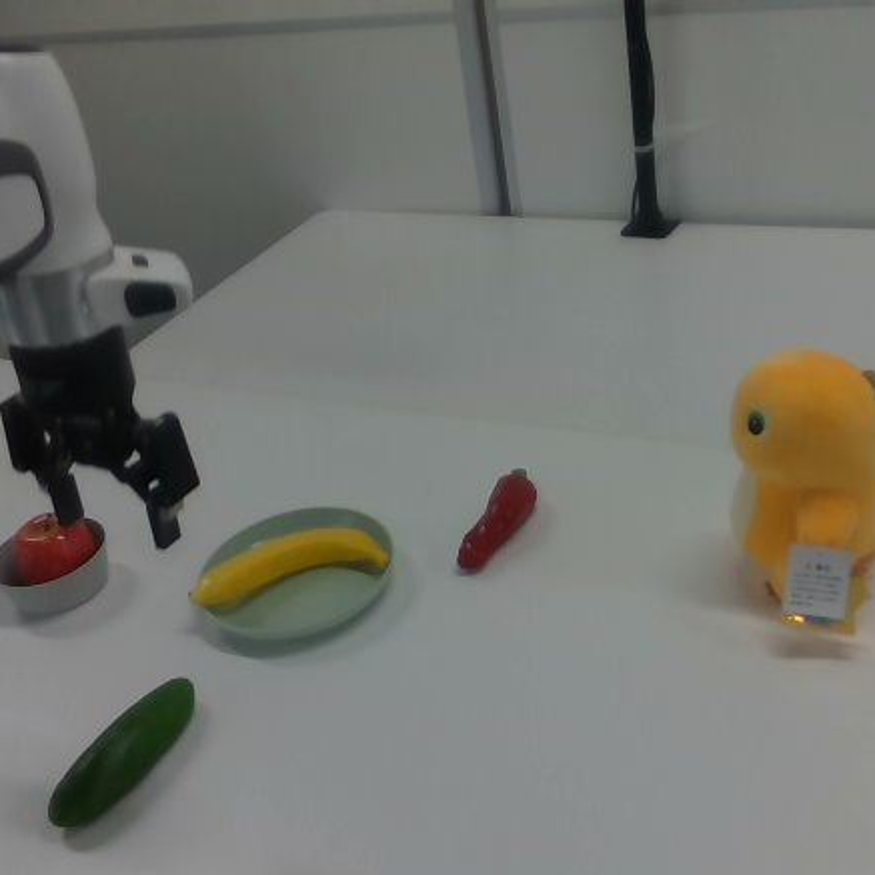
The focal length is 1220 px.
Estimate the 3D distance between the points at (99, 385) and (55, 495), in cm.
13.0
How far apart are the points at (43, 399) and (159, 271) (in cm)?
11.6
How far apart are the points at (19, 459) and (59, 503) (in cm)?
4.3
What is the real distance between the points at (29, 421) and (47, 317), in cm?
13.3
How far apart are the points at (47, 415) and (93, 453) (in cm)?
4.3
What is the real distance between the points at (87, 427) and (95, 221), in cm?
14.7
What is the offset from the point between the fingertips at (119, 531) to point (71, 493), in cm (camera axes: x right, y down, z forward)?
-3.9, -2.8, 0.9
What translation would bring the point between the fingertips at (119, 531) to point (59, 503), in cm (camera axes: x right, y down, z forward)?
-4.5, -2.1, -0.1
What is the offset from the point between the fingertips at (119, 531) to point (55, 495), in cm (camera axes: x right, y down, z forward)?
-4.6, -2.7, -0.5
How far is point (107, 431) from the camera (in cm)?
84.0
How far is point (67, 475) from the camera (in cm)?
91.0
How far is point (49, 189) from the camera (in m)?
0.74
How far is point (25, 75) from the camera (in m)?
0.71
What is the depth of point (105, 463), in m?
0.85
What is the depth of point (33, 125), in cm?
72.1
